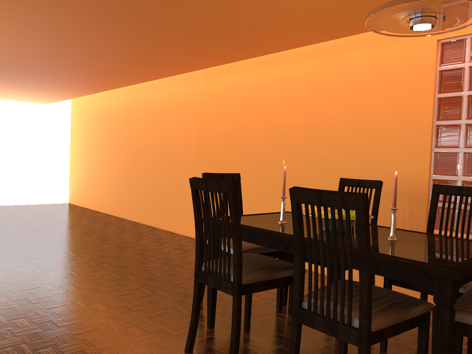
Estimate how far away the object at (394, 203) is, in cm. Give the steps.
Edges: (395, 171), (395, 241)
Real span ≈ 29.5 cm
Span in the image = 241 − 171 = 70 px
Focal length ≈ 410 px
Distance from the camera = focal length × real span ÷ span in the image = 410 × 29.5 ÷ 70 = 172.8 cm
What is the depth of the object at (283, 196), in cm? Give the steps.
Edges: (284, 165), (283, 224)
Real span ≈ 29.7 cm
Span in the image = √((284 − 283)² + (224 − 165)²) = 59 px
Distance from the camera = focal length × real span ÷ span in the image = 410 × 29.7 ÷ 59 = 206.4 cm
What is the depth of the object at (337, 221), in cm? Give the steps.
Edges: (304, 215), (373, 216)
Real span ≈ 32.5 cm
Span in the image = √((373 − 304)² + (216 − 215)²) = 69 px
Distance from the camera = focal length × real span ÷ span in the image = 410 × 32.5 ÷ 69 = 193.1 cm
